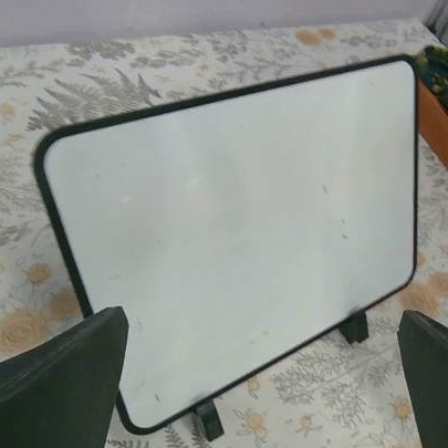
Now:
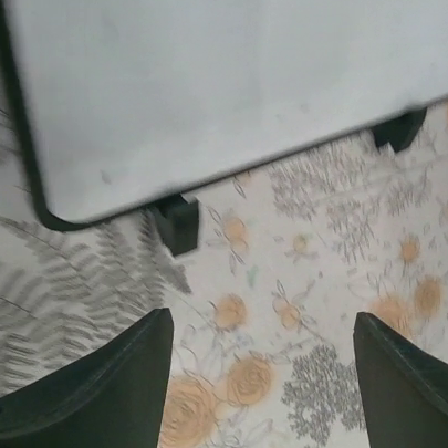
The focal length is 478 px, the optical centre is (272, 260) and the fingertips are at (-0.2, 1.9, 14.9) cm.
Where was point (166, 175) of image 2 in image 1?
[195, 390]
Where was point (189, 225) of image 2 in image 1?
[212, 417]
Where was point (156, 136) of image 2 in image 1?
[179, 369]
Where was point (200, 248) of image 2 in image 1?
[229, 435]
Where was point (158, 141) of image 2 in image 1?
[181, 371]
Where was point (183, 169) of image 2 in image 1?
[205, 384]
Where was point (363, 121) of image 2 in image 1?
[323, 328]
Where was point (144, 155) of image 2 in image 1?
[176, 381]
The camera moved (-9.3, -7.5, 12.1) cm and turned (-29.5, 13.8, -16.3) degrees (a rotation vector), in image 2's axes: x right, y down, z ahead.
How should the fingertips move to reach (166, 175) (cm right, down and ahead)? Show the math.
Match in image 1: (195, 390)
Lens distortion: small
With the camera's turn undone = (195, 390) rotated by (29.5, -13.8, 16.3) degrees = (67, 93)
Parallax in x = 67 − 166 = -99 px
Pixels from centre = 67 − 272 = -205 px
Depth = (focal length × move right − pixels from centre × move ahead) / parallax = (478 × (-9.3) − (-205) × 12.1) / (-99) = (-4445.4 − (-2480.5)) / (-99) = -1964.9 / (-99) = 19.8 cm
Right of the camera = (x − centre x) × depth / focal length = (166 − 272) × 19.8 / 478 = -4.4 cm
Down from the camera = (y − centre y) × depth / focal length = (175 − 260) × 19.8 / 478 = -3.5 cm
From the fingertips = (right, down, depth) − fingertips = (-4.4, -3.5, 19.8) − (-0.2, 1.9, 14.9) = (-4.2, -5.4, 4.9) cm
Between the fingers? no
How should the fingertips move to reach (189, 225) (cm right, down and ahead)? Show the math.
Match in image 1: (212, 417)
Lens distortion: small
With the camera's turn undone = (212, 417) rotated by (29.5, -13.8, 16.3) degrees = (82, 127)
Parallax in x = 82 − 189 = -107 px
Pixels from centre = 82 − 272 = -190 px
Depth = (focal length × move right − pixels from centre × move ahead) / parallax = (478 × (-9.3) − (-190) × 12.1) / (-107) = (-4445.4 − (-2299)) / (-107) = -2146.4 / (-107) = 20.1 cm
Right of the camera = (x − centre x) × depth / focal length = (189 − 272) × 20.1 / 478 = -3.5 cm
Down from the camera = (y − centre y) × depth / focal length = (225 − 260) × 20.1 / 478 = -1.5 cm
From the fingertips = (right, down, depth) − fingertips = (-3.5, -1.5, 20.1) − (-0.2, 1.9, 14.9) = (-3.3, -3.4, 5.2) cm
Between the fingers? no
